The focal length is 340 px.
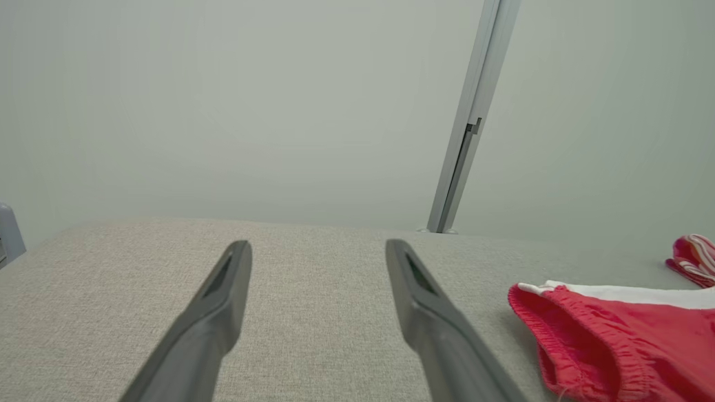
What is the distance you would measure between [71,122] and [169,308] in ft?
1.676

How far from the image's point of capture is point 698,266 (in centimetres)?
45.2

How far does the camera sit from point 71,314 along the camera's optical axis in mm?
249

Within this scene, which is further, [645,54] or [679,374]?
[645,54]

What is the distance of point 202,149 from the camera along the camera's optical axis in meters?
0.618

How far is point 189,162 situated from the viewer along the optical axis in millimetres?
624

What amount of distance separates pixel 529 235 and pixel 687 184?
14.46 inches

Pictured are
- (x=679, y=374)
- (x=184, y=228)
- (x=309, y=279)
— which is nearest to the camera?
(x=679, y=374)

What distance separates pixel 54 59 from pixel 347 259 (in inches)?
23.13

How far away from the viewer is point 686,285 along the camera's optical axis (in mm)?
439

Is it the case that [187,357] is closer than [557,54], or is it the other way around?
[187,357]

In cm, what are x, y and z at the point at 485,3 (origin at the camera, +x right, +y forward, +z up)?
(22.0, 59.8, 34.1)

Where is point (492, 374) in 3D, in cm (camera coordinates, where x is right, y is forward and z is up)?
(2.5, 6.4, -3.2)

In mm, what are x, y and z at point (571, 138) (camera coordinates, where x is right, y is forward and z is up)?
(435, 725, 129)

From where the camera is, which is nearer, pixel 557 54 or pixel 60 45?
pixel 60 45

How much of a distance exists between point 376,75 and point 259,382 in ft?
1.760

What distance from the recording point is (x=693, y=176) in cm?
79.2

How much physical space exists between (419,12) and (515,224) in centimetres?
50.4

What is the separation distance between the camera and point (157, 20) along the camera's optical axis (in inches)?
20.08

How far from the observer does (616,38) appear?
651 mm

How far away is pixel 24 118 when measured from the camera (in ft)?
1.727

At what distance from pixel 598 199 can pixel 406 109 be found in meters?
0.497

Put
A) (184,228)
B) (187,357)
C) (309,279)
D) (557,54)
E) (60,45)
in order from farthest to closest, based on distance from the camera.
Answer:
1. (557,54)
2. (60,45)
3. (184,228)
4. (309,279)
5. (187,357)
